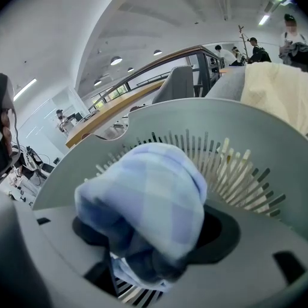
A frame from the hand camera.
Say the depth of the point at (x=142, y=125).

The point at (x=142, y=125) appears at a camera distance of 0.199 m.

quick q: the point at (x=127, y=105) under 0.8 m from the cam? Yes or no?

yes

